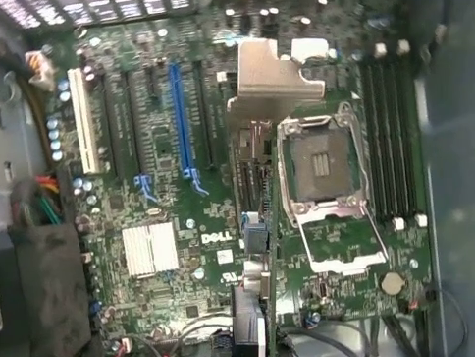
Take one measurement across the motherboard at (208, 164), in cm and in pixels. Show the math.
True size ≈ 31.1 cm
Opposite edges: (59, 180), (418, 142)
Size in pixels = √((418 − 59)² + (180 − 142)²) = 361 px
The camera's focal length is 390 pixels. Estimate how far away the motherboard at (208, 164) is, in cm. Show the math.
Distance from the camera = focal length × true size ÷ size in pixels = 390 × 31.1 ÷ 361 = 33.6 cm
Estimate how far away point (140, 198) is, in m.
0.337
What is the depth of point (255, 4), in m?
0.327
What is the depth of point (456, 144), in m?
0.295
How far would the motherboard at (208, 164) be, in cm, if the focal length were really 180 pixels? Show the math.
Distance from the camera = focal length × true size ÷ size in pixels = 180 × 31.1 ÷ 361 = 15.5 cm
